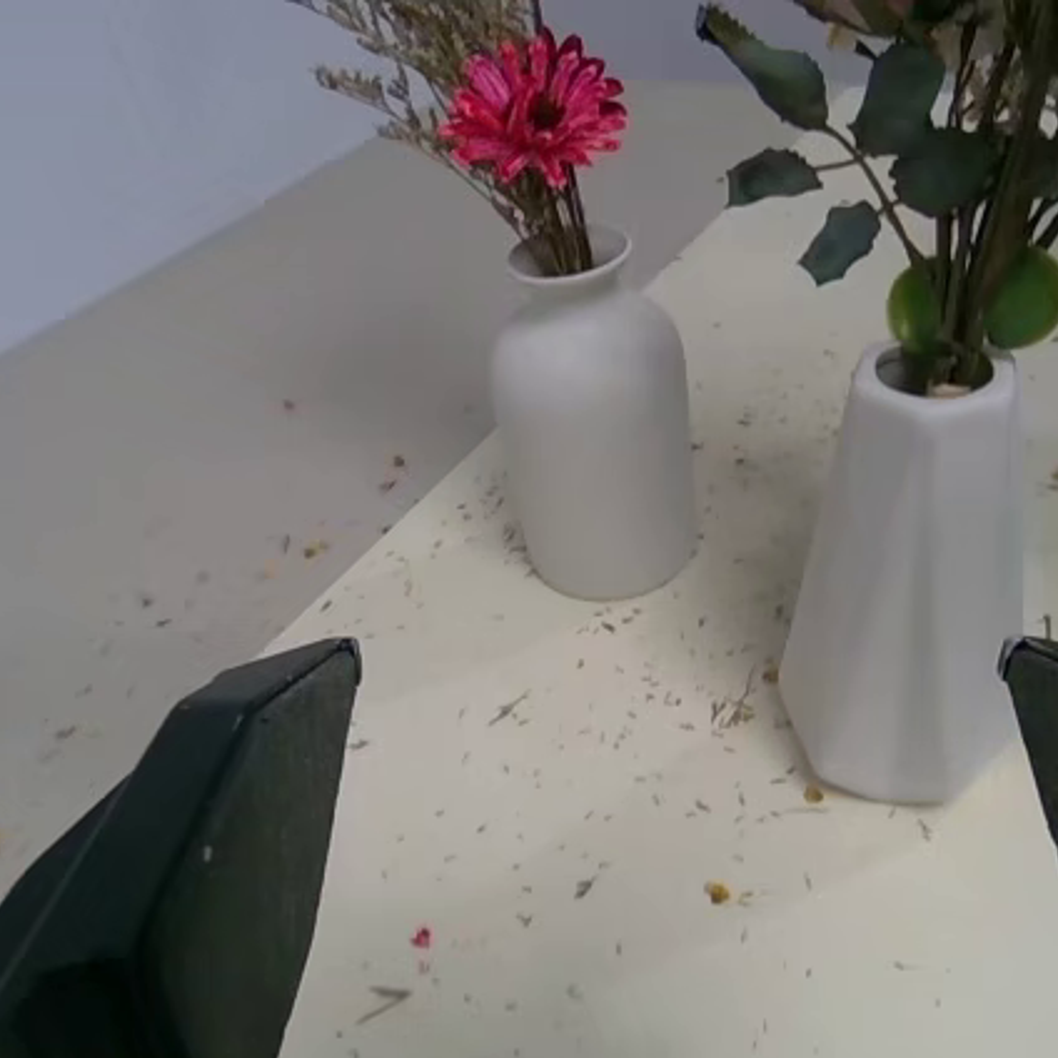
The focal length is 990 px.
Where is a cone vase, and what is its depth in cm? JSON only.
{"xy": [914, 572], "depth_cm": 25.6}
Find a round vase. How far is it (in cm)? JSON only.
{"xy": [590, 415], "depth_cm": 34.9}
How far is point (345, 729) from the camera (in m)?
0.10
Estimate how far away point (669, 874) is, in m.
0.32
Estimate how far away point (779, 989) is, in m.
0.28
